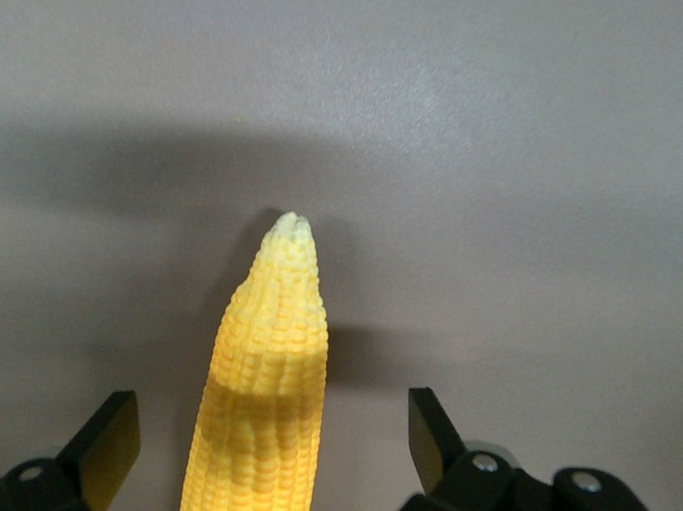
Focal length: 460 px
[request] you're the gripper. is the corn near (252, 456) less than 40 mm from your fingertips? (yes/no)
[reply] yes
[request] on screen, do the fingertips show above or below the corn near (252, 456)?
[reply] above
